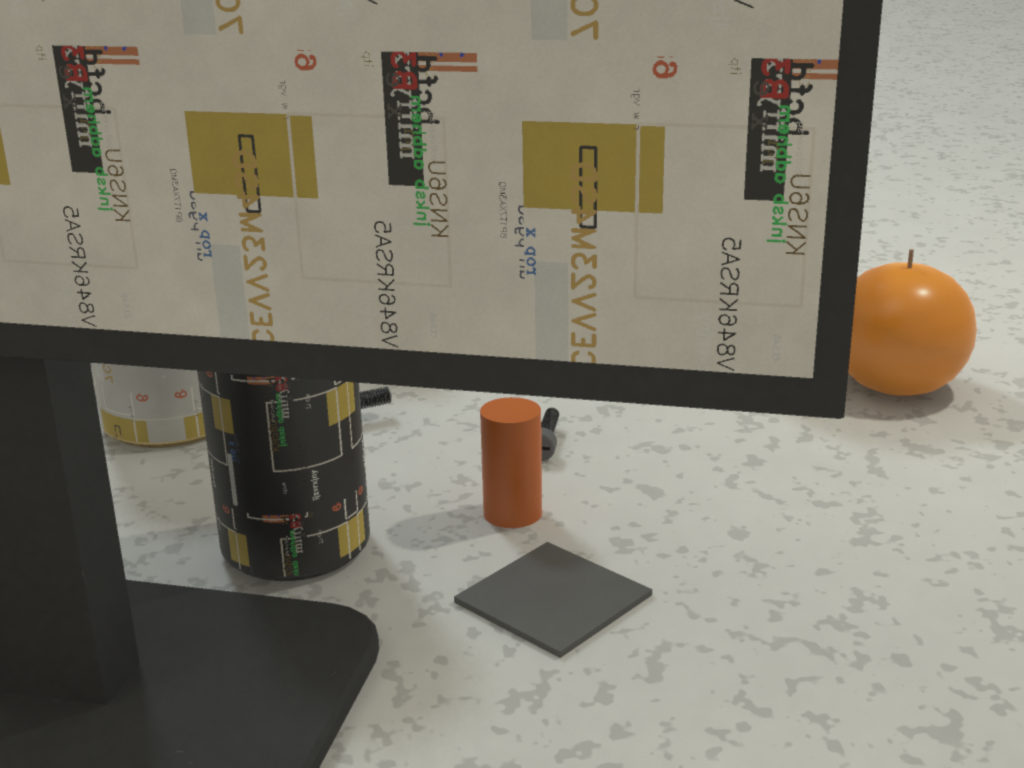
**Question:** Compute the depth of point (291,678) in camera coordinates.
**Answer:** 473 mm

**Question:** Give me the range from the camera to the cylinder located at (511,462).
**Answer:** 575 mm

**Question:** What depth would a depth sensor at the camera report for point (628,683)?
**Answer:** 482 mm

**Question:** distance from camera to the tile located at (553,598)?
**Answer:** 530 mm

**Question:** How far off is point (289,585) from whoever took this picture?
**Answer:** 548 mm

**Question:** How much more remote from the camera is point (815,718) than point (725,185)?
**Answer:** 135 mm

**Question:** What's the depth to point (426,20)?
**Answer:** 326 mm

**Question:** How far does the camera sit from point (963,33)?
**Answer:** 1824 mm

